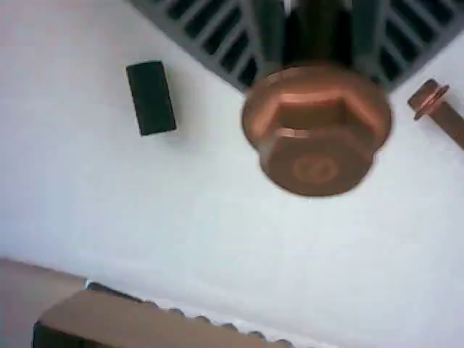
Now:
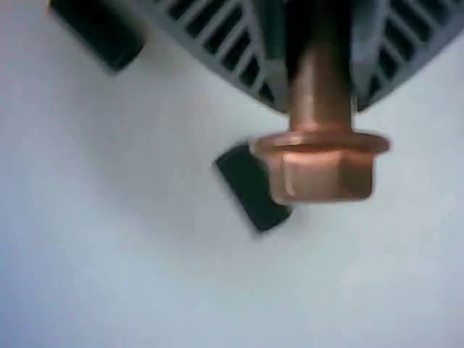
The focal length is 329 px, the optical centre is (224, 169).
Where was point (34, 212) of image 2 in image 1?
[122, 205]
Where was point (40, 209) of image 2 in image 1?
[126, 205]
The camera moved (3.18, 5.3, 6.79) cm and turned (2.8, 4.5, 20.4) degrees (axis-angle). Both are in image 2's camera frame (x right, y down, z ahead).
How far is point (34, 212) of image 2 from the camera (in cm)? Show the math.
Same point in image 1: (122, 205)
Lens distortion: small
Corrected for the turn = (122, 205) rotated by (-2.8, -4.5, -20.4) degrees = (115, 261)
Disparity in x = 115 − 34 = 81 px
Pixels from centre = 115 − 224 = -109 px
Depth = (focal length × move right − pixels from centre × move ahead) / disparity = (329 × 3.18 − (-109) × 6.79) / 81 = (1046.22 − (-740.11)) / 81 = 1786.33 / 81 = 22.1 cm
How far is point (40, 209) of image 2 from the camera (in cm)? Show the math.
Same point in image 1: (126, 205)
Lens distortion: small
Corrected for the turn = (126, 205) rotated by (-2.8, -4.5, -20.4) degrees = (119, 260)
Disparity in x = 119 − 40 = 79 px
Pixels from centre = 119 − 224 = -105 px
Depth = (focal length × move right − pixels from centre × move ahead) / disparity = (329 × 3.18 − (-105) × 6.79) / 79 = (1046.22 − (-712.95)) / 79 = 1759.17 / 79 = 22.3 cm
